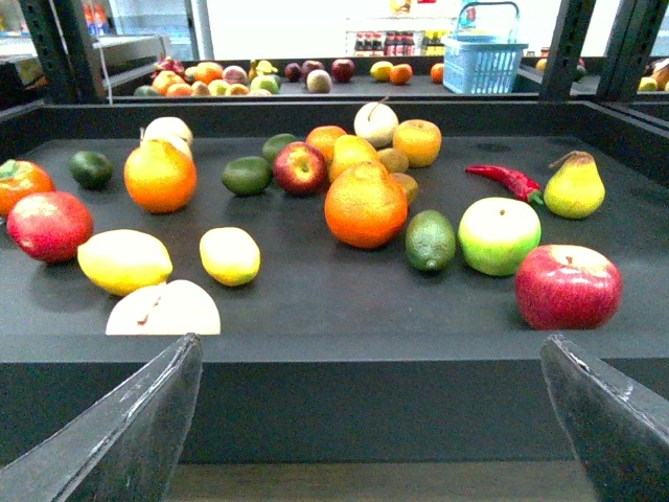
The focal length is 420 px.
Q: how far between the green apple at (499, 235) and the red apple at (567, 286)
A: About 4.5 inches.
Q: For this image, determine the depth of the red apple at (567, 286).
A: About 13.0 inches.
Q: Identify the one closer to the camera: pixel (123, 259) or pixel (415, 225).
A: Pixel (123, 259).
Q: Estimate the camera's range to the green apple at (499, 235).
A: About 17.2 inches.
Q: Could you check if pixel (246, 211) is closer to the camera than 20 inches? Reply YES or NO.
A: NO.
